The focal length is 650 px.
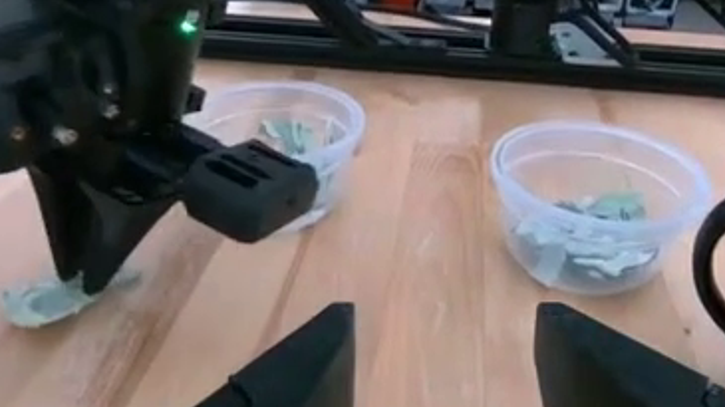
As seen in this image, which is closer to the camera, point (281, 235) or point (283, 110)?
point (281, 235)

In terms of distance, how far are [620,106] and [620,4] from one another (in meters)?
1.596

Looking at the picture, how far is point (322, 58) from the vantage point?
0.563 m

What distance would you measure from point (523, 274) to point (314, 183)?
0.124m

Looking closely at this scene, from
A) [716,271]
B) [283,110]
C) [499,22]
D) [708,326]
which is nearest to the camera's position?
[708,326]

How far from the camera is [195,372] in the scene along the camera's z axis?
0.878ft

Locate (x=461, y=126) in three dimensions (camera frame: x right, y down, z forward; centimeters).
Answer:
(7.4, -5.7, 47.4)

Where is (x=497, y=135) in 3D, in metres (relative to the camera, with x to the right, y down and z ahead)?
(0.097, -0.048, 0.459)

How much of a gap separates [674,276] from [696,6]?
3569 millimetres

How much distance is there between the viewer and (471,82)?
21.54 inches

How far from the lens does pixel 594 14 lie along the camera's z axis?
1.757 feet

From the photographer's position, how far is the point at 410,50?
552 millimetres

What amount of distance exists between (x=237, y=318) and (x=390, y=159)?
17.3 cm

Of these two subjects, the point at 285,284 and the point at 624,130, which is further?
the point at 624,130

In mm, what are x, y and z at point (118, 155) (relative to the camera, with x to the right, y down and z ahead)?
(-95, -19, 254)

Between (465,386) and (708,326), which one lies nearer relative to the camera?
(465,386)

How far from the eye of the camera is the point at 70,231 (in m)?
0.294

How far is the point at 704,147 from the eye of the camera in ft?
1.472

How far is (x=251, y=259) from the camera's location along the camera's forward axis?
0.335m

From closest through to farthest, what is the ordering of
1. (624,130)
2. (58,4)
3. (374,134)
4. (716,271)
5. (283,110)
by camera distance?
(58,4) < (716,271) < (624,130) < (283,110) < (374,134)

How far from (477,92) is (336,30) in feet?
0.433

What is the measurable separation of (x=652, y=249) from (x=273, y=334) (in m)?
0.176

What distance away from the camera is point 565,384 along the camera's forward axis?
9.0cm
